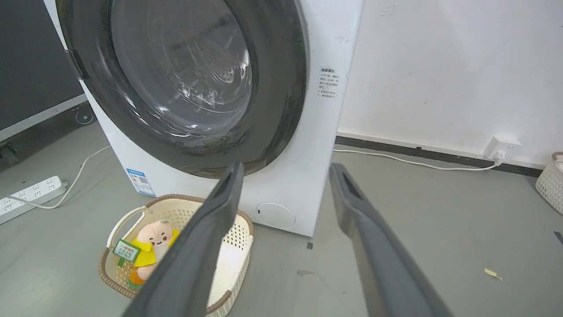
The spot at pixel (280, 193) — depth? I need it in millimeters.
529 millimeters.

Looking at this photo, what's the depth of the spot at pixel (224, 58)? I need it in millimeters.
421 millimeters.

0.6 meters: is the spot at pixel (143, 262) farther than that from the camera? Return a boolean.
False

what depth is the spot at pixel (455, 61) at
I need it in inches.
27.7 inches.

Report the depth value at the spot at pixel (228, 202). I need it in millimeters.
85 millimeters.

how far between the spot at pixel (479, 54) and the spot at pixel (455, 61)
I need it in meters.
0.069 meters.

